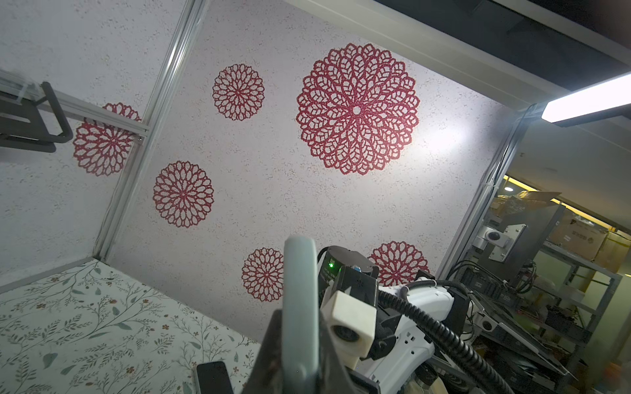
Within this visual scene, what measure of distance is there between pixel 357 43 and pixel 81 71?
0.722 meters

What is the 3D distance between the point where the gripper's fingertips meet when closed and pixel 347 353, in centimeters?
9.1

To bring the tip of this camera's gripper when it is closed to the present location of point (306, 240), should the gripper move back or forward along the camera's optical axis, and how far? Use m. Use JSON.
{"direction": "back", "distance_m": 0.017}

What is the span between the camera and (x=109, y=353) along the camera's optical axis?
1.511ft

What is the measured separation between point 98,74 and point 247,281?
2.160ft

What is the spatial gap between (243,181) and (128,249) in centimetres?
45.2

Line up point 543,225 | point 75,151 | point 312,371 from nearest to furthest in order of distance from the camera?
point 312,371 < point 543,225 < point 75,151

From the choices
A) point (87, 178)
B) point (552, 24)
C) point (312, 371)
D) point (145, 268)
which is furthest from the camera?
point (552, 24)

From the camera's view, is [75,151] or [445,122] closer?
[75,151]

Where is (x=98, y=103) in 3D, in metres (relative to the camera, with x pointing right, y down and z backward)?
(-0.500, -0.218, -0.557)

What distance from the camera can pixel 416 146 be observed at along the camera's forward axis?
0.689m

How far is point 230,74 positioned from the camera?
0.715m

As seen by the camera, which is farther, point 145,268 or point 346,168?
point 145,268

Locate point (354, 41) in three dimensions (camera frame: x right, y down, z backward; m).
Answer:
(0.182, -0.451, -0.690)

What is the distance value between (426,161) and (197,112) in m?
0.747

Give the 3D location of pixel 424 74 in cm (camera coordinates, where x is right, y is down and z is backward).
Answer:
(39.4, -35.0, -68.1)

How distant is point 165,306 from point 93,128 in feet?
1.614

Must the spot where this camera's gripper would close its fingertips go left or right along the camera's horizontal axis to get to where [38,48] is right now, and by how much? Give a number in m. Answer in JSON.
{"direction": "left", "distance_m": 0.482}

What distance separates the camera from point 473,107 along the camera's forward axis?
2.216ft

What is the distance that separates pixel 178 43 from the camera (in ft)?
2.290

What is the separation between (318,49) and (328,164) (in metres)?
0.340

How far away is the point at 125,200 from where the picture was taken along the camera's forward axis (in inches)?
28.77

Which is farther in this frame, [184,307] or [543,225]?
[184,307]

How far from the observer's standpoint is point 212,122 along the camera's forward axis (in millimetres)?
724

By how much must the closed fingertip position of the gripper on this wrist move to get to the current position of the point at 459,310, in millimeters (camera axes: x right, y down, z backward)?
(314, 156, -330)

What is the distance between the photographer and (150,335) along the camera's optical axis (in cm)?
53.7

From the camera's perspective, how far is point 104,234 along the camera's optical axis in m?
0.726
